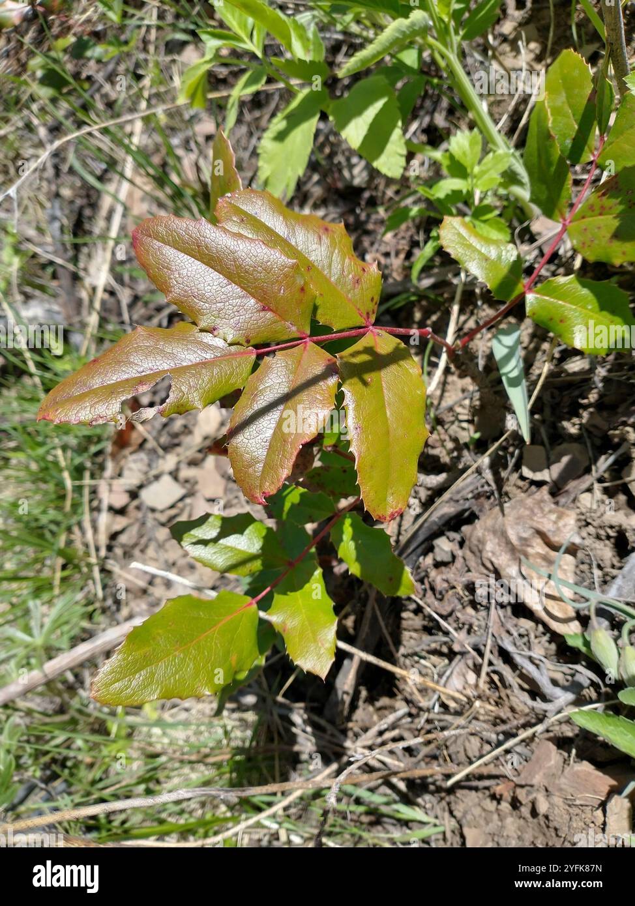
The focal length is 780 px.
Which object has the greater depth, the small rock seen at (584,784) or the green leaflet seen at (142,372)?
=> The small rock
What's the minimum gripper opening that fits around the plant stem seen at (357,334)?
=> 0.2 centimetres
Figure out whether the plant stem seen at (357,334) or the fallen dry leaf seen at (529,543) is nearer the camera.
=> The plant stem
